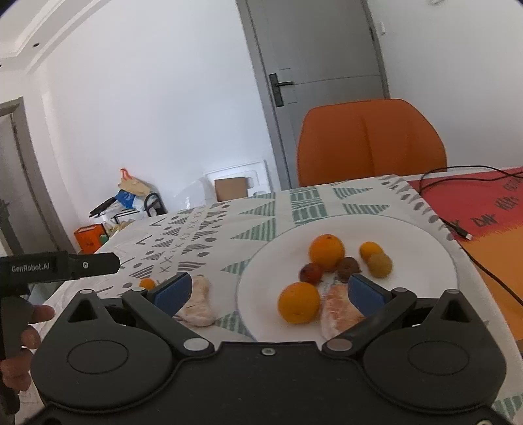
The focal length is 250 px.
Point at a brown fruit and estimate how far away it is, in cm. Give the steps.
Position in the image: (311, 273)
Opposite edges: (300, 270), (322, 276)
Apparent size = sqrt((322 - 300)**2 + (276 - 270)**2) = 23 px
Physical size ~ 2.4 cm
Distance = focal length * physical size / apparent size = 250 * 2.4 / 23 = 26.1 cm
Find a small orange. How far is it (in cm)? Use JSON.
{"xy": [369, 248], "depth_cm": 25.1}
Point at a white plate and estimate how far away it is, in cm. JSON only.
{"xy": [424, 269], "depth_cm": 20.2}
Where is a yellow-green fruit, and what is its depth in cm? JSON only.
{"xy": [380, 263], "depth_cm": 22.7}
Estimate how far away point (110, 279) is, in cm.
35.2
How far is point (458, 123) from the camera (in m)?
0.745
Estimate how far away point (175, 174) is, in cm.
183.5
